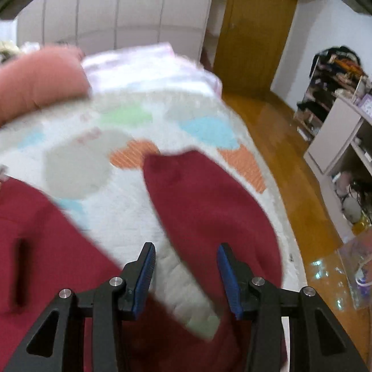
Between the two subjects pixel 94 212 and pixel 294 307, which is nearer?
pixel 294 307

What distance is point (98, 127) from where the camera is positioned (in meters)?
0.239

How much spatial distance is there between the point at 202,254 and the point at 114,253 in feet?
0.237

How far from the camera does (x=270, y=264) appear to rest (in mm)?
119

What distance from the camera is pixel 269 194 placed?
210mm

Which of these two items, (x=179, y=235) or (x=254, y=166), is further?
(x=254, y=166)

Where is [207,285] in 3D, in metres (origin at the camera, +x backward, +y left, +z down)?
(-0.118, -0.017, 0.075)

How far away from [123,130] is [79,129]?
0.262ft

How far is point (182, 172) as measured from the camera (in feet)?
0.575

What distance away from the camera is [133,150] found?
0.209 metres

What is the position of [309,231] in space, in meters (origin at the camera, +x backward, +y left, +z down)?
(-0.824, -0.726, 0.244)

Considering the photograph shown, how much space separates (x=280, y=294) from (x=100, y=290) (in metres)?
0.081

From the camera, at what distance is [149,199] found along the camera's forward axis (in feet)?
0.546

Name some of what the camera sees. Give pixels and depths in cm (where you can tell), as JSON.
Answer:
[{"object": "clear bag", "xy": [365, 266]}, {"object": "wooden floor", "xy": [296, 171], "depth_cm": 115.4}]

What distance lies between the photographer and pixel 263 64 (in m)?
2.035

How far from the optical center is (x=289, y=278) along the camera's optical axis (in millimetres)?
134

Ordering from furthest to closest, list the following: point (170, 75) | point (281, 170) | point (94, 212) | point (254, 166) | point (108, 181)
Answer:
1. point (281, 170)
2. point (170, 75)
3. point (254, 166)
4. point (108, 181)
5. point (94, 212)

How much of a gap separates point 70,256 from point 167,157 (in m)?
0.138
